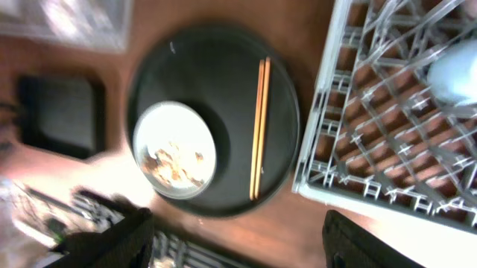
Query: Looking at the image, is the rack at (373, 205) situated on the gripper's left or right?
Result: right
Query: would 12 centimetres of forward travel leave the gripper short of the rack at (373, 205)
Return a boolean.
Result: true
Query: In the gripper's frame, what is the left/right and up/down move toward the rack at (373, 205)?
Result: 20.0 centimetres right, 17.2 centimetres down
